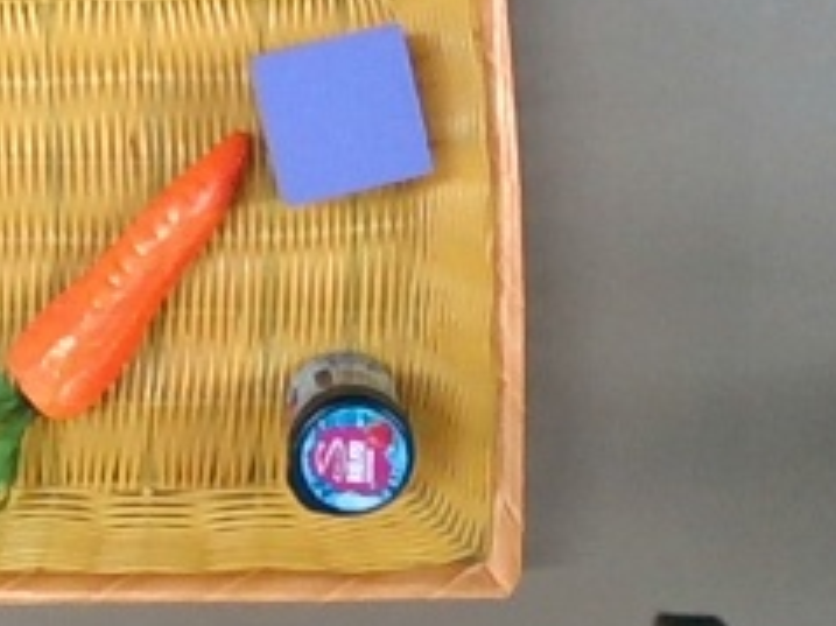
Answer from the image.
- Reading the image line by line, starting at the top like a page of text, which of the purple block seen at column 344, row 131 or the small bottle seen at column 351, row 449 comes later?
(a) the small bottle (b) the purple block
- a
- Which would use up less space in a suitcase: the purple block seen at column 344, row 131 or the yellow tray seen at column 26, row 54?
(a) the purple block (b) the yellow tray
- a
